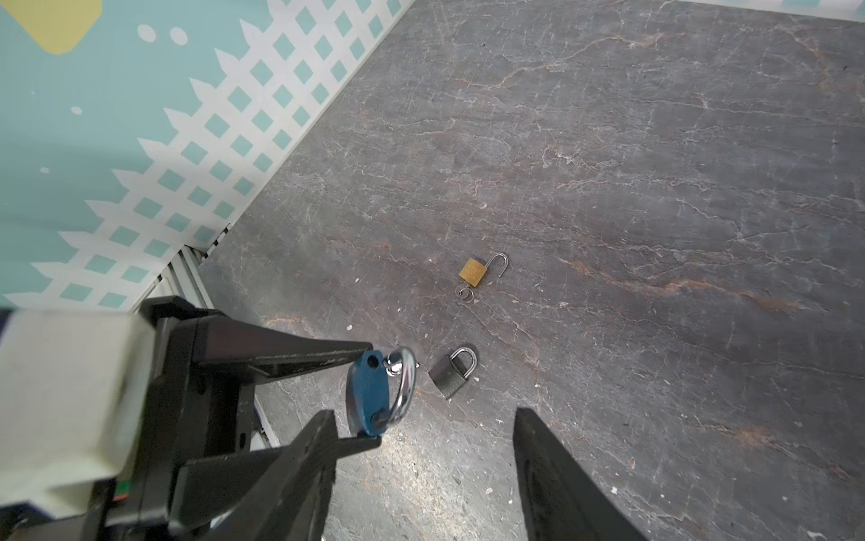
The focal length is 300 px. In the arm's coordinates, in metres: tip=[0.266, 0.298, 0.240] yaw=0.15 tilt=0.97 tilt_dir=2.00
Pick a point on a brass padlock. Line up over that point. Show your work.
Brass padlock: pixel (473, 271)
Going straight down, the gripper lands at: (510, 419)
Offset right in the image ~ -0.022 m
Offset up in the image ~ 0.140 m
Image right, in the arm's axes = (cos(yaw), sin(yaw)) = (cos(0.15), sin(0.15)) = (0.989, 0.149)
Image up, in the arm's axes = (-sin(yaw), cos(yaw)) = (-0.149, 0.989)
Move = offset right * image right + offset up * image up = -0.022 * (0.989, 0.149) + 0.140 * (-0.149, 0.989) = (-0.043, 0.135) m
New position = tip + move = (0.266, 0.298) + (-0.043, 0.135) = (0.223, 0.433) m
Length of the move = sqrt((-0.043)**2 + 0.135**2) = 0.142 m
Lined up before the move (within 0.02 m)? 0.142 >= 0.02, so no
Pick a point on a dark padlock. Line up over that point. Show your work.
Dark padlock: pixel (448, 376)
Going straight down, the gripper lands at: (510, 419)
Offset right in the image ~ -0.055 m
Offset up in the image ~ 0.037 m
Image right, in the arm's axes = (cos(yaw), sin(yaw)) = (cos(0.15), sin(0.15)) = (0.989, 0.149)
Image up, in the arm's axes = (-sin(yaw), cos(yaw)) = (-0.149, 0.989)
Move = offset right * image right + offset up * image up = -0.055 * (0.989, 0.149) + 0.037 * (-0.149, 0.989) = (-0.060, 0.028) m
New position = tip + move = (0.266, 0.298) + (-0.060, 0.028) = (0.206, 0.326) m
Length of the move = sqrt((-0.060)**2 + 0.028**2) = 0.066 m
Lined up before the move (within 0.02 m)? 0.066 >= 0.02, so no
